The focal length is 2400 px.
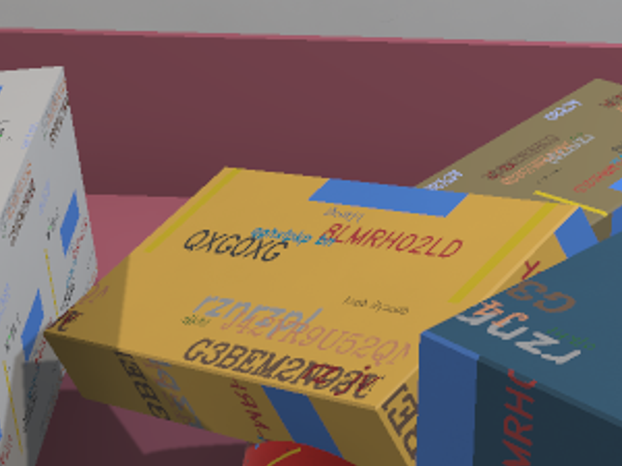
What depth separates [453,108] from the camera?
96.8cm

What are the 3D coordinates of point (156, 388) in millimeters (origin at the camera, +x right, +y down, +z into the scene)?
(-48, 48, 744)

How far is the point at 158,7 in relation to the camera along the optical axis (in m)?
1.514

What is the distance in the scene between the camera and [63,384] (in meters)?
0.857

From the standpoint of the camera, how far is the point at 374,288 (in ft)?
2.305

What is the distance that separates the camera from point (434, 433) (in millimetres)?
462

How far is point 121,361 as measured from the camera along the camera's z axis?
2.459 ft

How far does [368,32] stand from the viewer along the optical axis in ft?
4.887

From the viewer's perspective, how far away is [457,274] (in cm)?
68.7

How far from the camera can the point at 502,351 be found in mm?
448
